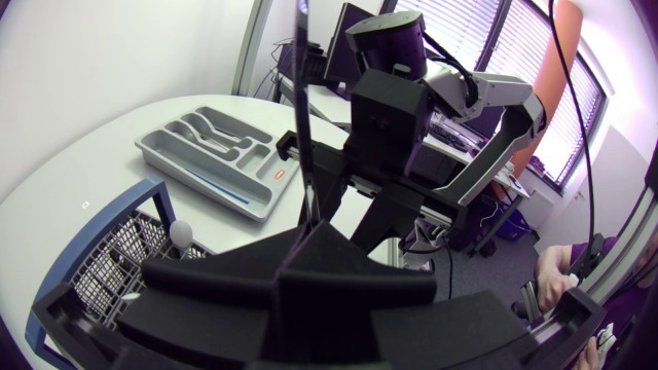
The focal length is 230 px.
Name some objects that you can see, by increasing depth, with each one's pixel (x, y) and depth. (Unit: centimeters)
- gray cutlery tray: [238, 164], 50.1 cm
- black computer monitor: [341, 66], 119.6 cm
- black keyboard: [437, 132], 145.9 cm
- black computer monitor: [484, 125], 160.2 cm
- window blind: [463, 28], 177.5 cm

